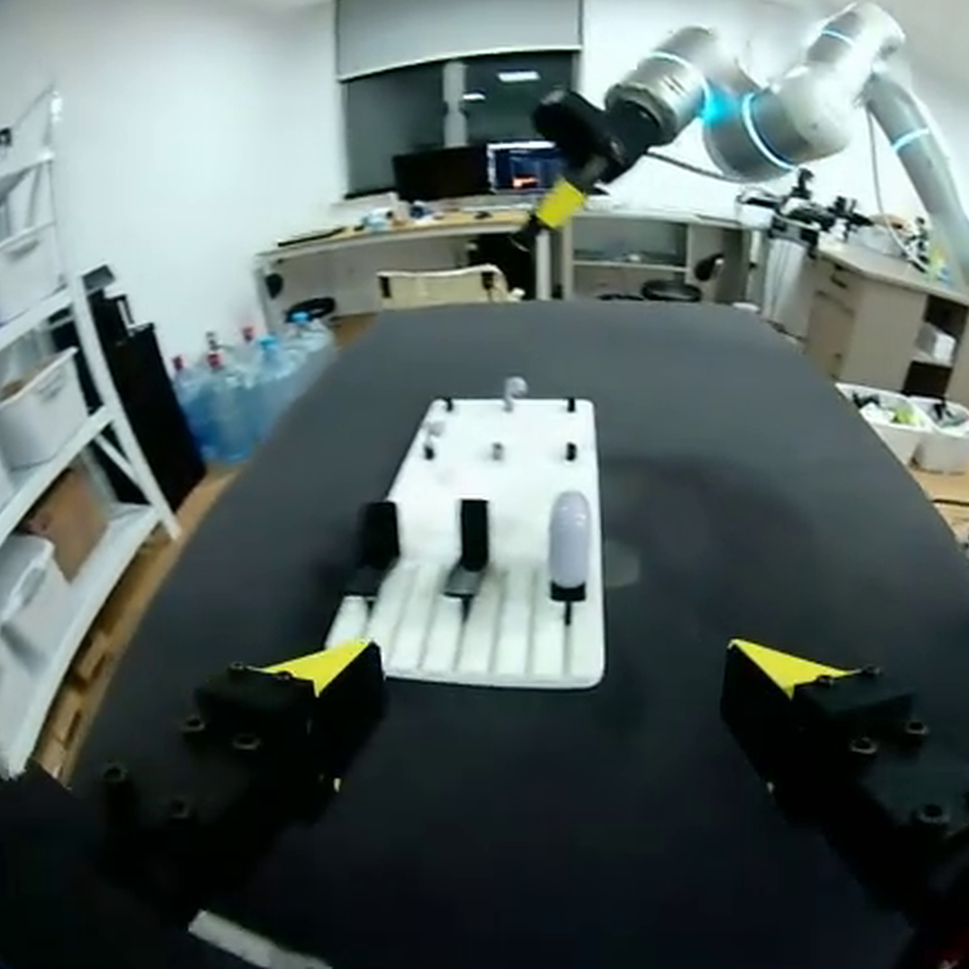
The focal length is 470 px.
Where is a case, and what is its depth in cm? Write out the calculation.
Pixel: (573, 539)
Edges: (567, 602), (573, 490)
Apparent size = sqrt((573 - 567)^2 + (602 - 490)^2) = 112 px
True size: about 6.0 cm
Depth = focal length * true size / apparent size = 470 * 6.0 / 112 = 25.2 cm
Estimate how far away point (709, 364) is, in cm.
55.8
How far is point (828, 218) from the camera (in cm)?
156.4
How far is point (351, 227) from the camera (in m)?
2.33
